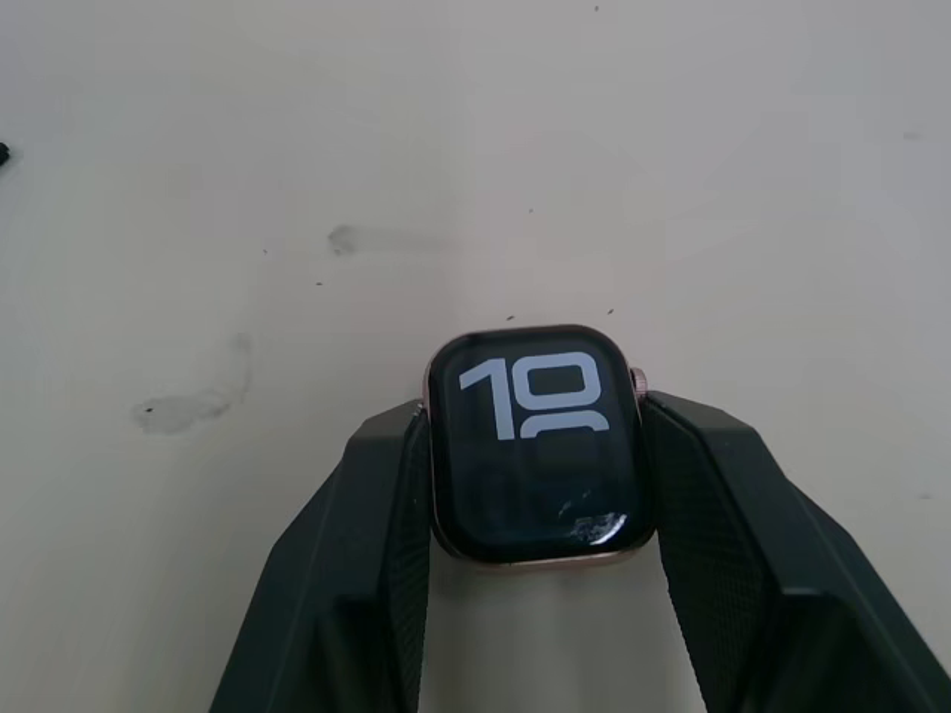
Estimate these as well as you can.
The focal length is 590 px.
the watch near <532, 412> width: 1.3 inches
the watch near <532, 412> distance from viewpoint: 3.7 inches
